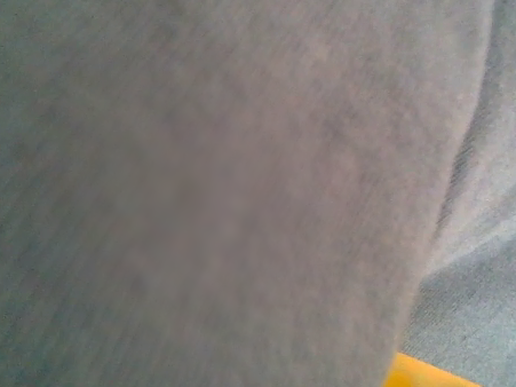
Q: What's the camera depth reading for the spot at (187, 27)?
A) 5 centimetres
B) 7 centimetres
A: B
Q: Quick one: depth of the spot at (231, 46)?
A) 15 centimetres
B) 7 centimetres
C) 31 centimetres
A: B
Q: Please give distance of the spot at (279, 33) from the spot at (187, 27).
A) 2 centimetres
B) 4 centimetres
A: A
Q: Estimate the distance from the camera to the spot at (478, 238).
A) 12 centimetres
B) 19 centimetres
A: A
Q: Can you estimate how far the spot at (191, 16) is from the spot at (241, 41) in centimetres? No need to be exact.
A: 1 centimetre
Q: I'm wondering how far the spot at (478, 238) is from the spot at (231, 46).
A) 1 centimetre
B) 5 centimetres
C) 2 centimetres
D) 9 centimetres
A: D
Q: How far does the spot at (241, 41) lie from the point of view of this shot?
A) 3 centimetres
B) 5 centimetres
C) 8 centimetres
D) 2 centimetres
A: C
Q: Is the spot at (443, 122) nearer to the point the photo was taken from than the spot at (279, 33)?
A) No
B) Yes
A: A
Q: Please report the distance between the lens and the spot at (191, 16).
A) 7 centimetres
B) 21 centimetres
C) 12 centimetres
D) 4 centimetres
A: A
